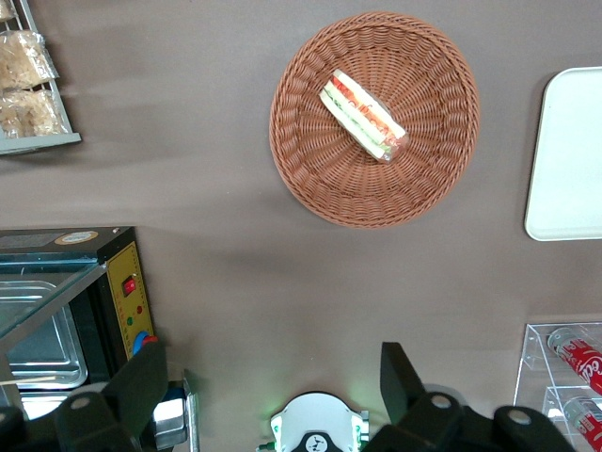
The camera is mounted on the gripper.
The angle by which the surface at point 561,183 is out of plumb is 89 degrees.
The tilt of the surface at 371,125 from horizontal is 44 degrees.
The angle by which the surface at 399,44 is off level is 63 degrees.
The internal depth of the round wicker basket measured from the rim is 0.046 meters.
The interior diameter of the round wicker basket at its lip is 0.273 meters.
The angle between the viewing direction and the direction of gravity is 18 degrees.
